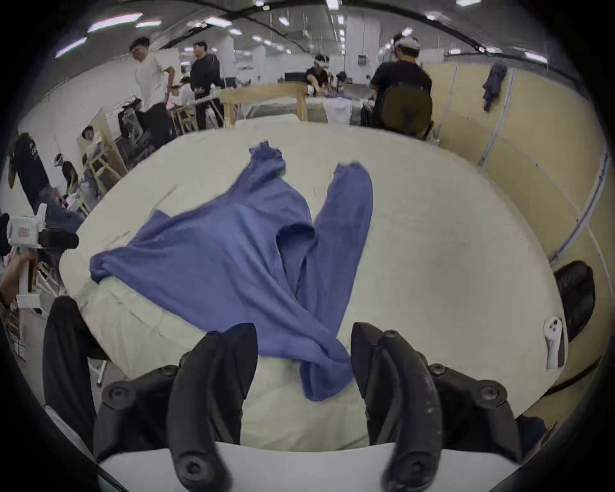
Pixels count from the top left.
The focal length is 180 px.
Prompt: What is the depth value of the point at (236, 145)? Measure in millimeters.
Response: about 629 millimeters

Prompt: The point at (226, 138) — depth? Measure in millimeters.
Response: about 711 millimeters

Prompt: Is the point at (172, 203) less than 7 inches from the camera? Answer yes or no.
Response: no

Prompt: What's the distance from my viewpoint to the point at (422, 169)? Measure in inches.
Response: about 20.2 inches

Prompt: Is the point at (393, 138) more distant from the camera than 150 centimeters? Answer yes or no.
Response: no

